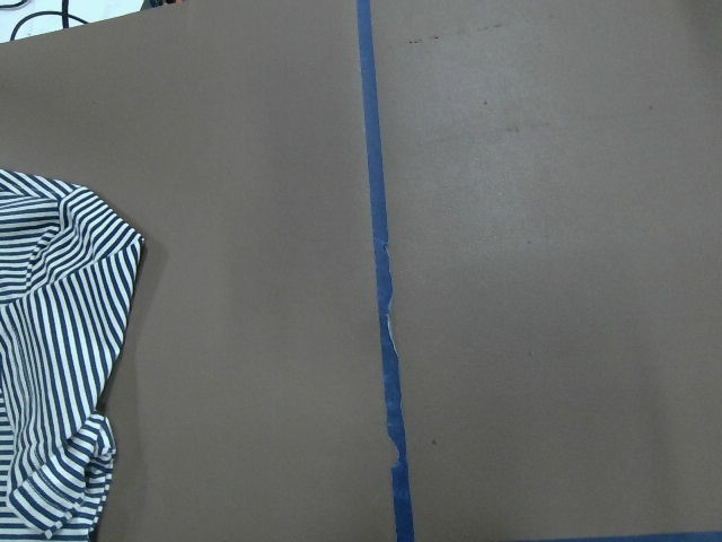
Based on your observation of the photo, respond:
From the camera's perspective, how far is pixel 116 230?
36.3 centimetres

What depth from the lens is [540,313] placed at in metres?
0.303

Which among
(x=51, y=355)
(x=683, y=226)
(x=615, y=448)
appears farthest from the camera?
(x=51, y=355)

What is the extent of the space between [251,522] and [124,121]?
300 mm

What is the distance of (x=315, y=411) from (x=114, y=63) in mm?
317

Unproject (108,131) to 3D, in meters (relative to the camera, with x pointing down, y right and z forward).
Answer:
(-0.105, -0.194, 0.399)

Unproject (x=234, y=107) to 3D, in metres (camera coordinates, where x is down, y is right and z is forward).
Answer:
(-0.118, -0.094, 0.381)

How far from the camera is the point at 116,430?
338 mm

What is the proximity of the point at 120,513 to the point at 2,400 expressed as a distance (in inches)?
4.70

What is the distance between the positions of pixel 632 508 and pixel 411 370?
0.439 ft

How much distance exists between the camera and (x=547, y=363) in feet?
0.968

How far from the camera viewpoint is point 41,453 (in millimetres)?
321

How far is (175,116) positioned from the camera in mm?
390

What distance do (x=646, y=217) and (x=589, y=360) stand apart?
92 millimetres

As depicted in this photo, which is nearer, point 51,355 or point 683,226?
point 683,226

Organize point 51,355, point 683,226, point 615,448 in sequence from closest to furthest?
point 615,448, point 683,226, point 51,355

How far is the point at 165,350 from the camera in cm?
34.4

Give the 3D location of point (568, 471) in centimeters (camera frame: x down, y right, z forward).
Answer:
(10.8, 11.0, 27.9)

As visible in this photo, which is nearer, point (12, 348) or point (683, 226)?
point (683, 226)

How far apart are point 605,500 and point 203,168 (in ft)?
1.065

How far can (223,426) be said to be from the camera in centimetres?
32.2

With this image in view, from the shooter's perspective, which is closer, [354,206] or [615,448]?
[615,448]

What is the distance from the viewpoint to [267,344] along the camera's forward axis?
0.329 m
